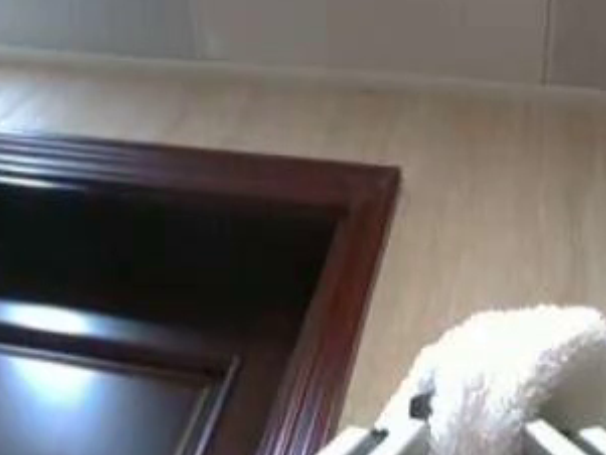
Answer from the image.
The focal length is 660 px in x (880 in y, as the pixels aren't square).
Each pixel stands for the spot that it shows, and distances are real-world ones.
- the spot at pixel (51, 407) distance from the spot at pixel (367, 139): 0.521 meters.
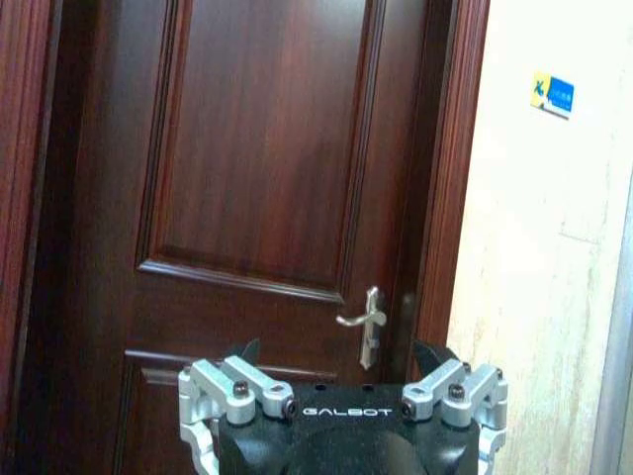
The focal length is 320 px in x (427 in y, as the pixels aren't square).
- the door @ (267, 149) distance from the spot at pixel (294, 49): 0.177 meters.
